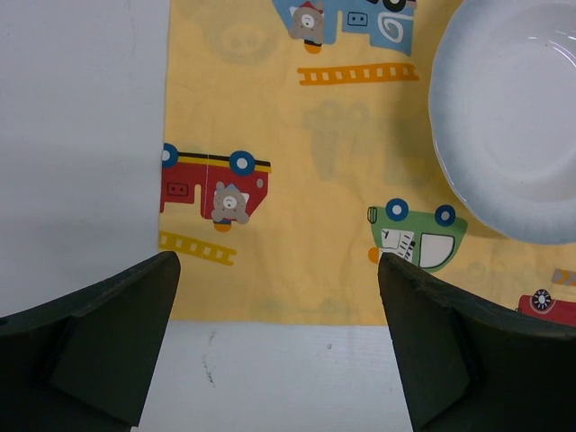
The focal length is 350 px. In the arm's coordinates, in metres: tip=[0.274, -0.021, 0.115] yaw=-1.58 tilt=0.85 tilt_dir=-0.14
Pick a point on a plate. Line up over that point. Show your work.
Plate: pixel (502, 94)
Going straight down, the gripper lands at: (261, 235)
Offset right in the picture: about 0.187 m
Offset up in the picture: about 0.108 m
Picture right, in the arm's axes = (cos(yaw), sin(yaw)) = (cos(-1.58), sin(-1.58)) = (-0.009, -1.000)
Picture up, in the arm's axes = (-sin(yaw), cos(yaw)) = (1.000, -0.009)
Move = offset right * picture right + offset up * picture up = 0.187 * (-0.009, -1.000) + 0.108 * (1.000, -0.009) = (0.106, -0.188) m
New position = tip + move = (0.274, -0.021) + (0.106, -0.188) = (0.380, -0.209) m
Length of the move = sqrt(0.106^2 + (-0.188)^2) = 0.216 m
Lined up before the move (within 0.02 m)? 0.216 >= 0.02, so no
